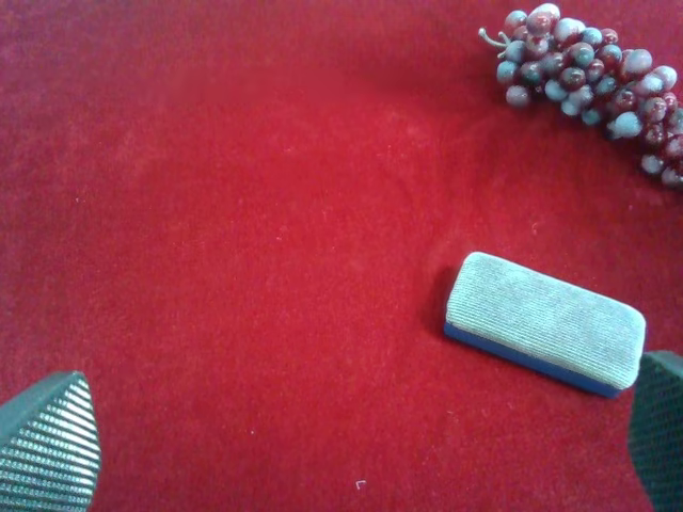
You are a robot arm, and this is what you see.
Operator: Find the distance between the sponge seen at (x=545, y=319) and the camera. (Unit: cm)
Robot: 38.8 cm
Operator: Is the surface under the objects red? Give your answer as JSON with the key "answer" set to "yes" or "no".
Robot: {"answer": "yes"}
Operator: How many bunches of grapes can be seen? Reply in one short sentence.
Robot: There is one bunch of grapes.
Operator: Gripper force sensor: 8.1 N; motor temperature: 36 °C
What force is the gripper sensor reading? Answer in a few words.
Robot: 8.1 N
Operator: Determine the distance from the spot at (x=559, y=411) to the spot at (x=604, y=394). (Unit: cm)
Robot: 2.8 cm
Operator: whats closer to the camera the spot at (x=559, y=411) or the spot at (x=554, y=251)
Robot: The spot at (x=559, y=411)
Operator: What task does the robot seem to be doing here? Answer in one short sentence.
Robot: It seems to be getting ready to pick something up from the cloth with its open gripper.
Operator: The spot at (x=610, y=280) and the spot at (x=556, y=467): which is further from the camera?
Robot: The spot at (x=610, y=280)
